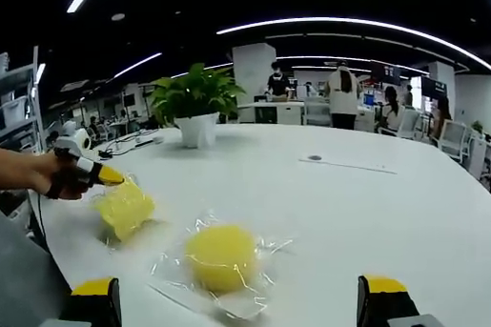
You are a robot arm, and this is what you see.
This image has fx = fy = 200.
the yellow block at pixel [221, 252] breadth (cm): 7.3
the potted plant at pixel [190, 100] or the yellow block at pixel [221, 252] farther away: potted plant
